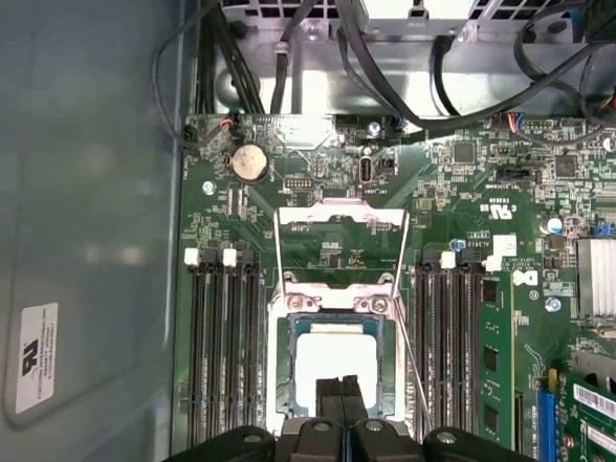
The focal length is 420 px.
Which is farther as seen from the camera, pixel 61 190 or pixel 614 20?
pixel 614 20

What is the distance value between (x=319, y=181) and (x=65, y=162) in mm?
133

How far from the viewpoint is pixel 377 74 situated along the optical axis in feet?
0.62

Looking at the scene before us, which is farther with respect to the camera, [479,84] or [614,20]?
[479,84]

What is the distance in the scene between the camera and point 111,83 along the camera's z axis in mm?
168

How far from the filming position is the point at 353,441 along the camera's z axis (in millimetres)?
108

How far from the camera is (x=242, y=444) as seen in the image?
9.9 cm

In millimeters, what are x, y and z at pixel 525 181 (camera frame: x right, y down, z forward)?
(124, -28, 234)

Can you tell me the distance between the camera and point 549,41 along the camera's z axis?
0.26 meters

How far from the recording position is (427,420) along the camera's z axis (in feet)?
0.73

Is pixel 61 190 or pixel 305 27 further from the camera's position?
pixel 305 27

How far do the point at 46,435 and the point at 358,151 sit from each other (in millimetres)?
190

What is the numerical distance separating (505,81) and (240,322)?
0.707ft

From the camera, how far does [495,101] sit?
0.25m

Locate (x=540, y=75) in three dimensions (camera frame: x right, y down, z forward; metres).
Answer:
(0.128, -0.086, 0.225)

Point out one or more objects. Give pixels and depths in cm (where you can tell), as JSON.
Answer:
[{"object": "finned heatsink", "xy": [613, 277], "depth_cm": 22.0}, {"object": "cpu cover", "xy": [343, 211]}]

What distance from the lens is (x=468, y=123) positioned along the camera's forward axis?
231 mm

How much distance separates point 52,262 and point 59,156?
0.03 metres
